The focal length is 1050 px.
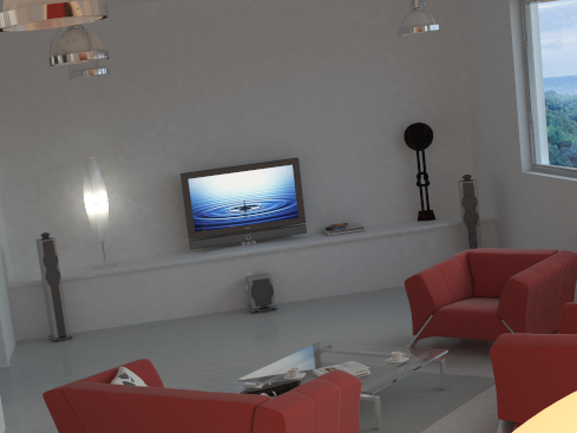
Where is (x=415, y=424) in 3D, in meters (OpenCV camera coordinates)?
(0.87, 1.43, 7.25)

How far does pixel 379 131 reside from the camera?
12395 mm

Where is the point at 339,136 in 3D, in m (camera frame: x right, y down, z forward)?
(0.58, -0.92, 12.32)

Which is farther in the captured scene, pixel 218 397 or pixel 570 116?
pixel 570 116

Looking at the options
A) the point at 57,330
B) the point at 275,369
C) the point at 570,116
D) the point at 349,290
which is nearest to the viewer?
the point at 275,369

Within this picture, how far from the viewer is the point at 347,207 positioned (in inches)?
489

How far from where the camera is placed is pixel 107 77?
11.8 metres

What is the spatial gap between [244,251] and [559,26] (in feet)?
13.0

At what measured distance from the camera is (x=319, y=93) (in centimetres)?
1223

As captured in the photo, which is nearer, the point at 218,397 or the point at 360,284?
the point at 218,397

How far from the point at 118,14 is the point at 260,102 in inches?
74.0

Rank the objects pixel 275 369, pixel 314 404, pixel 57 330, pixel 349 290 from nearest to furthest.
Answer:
pixel 314 404, pixel 275 369, pixel 57 330, pixel 349 290

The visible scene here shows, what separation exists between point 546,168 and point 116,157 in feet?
15.3

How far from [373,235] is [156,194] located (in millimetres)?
2516

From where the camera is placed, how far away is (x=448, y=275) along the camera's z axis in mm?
9250

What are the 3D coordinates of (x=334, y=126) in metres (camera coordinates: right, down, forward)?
(0.52, -1.03, 12.30)

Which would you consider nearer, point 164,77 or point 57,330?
point 57,330

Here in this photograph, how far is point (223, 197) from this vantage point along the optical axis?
11.9 metres

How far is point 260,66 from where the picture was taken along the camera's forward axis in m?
12.1

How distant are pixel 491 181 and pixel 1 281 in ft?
18.1

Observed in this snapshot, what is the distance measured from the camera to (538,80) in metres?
10.8

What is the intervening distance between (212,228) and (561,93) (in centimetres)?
400

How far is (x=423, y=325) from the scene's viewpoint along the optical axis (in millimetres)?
9076
